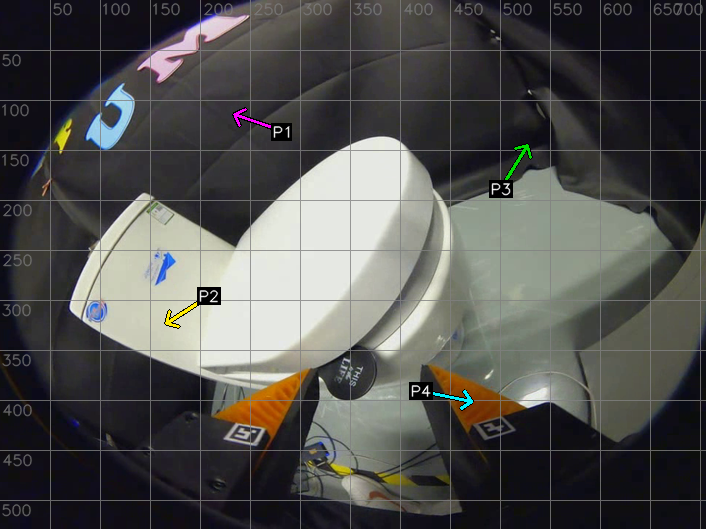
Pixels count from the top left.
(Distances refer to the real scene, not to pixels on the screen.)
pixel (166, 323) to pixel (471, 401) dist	48.4 centimeters
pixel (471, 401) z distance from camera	8.5 centimeters
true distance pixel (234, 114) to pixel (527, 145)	90.3 centimeters
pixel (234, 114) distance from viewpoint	47.0 centimeters
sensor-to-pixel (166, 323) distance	34.0 centimeters
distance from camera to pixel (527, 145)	54.5 centimeters
